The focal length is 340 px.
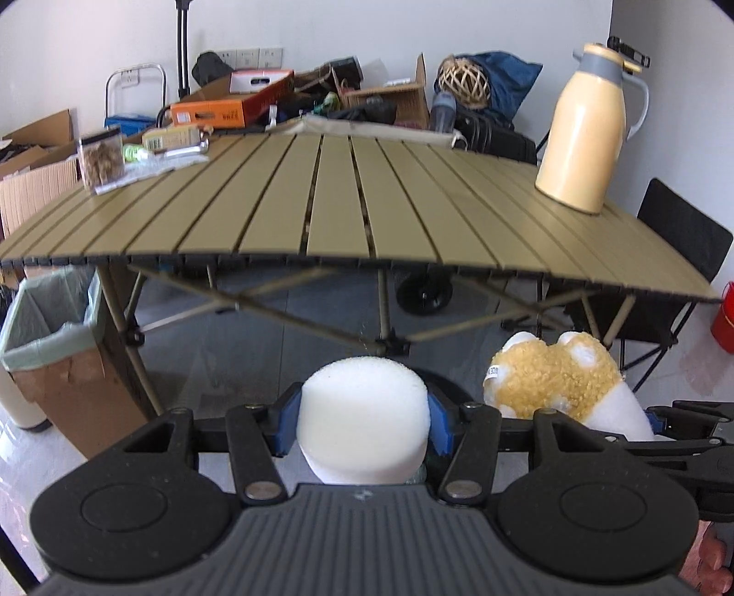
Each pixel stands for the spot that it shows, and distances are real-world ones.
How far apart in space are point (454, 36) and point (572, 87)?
2.747 ft

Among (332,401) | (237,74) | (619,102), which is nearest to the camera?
(332,401)

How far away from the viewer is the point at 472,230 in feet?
1.172

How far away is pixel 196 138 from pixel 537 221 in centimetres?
65.0

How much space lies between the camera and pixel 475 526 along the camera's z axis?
4.8cm

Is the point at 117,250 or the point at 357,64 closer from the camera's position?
the point at 117,250

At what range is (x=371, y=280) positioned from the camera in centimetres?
113.5

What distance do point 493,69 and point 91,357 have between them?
1.358 m

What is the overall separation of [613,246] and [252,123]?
0.811 meters

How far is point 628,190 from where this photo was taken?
1.770 m

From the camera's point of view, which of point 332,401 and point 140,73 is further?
point 140,73

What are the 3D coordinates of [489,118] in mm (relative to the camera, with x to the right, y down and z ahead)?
(428, -653, 1002)

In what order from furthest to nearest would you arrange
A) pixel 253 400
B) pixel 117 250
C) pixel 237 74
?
pixel 237 74, pixel 253 400, pixel 117 250

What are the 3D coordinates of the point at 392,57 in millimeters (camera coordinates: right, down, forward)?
(97, -920, 1019)

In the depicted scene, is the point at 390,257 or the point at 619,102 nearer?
the point at 390,257

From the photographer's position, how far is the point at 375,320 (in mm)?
984

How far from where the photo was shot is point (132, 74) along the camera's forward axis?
2.908ft

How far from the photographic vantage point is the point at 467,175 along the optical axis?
1.800 ft

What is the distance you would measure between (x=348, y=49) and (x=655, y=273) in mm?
1191

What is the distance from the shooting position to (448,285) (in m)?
0.949

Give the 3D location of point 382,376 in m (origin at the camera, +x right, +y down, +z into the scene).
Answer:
(0.006, 0.027, 0.131)

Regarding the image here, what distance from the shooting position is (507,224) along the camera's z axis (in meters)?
0.394

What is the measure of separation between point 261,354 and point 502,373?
2.461 ft
